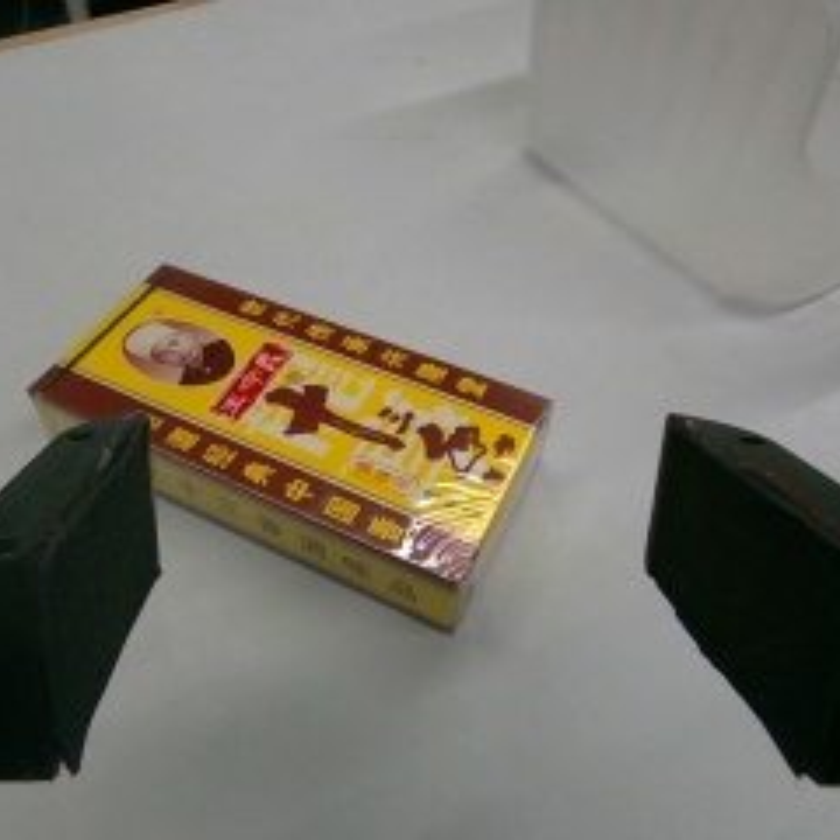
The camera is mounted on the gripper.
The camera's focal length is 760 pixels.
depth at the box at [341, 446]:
18 cm
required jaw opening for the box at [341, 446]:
6 cm
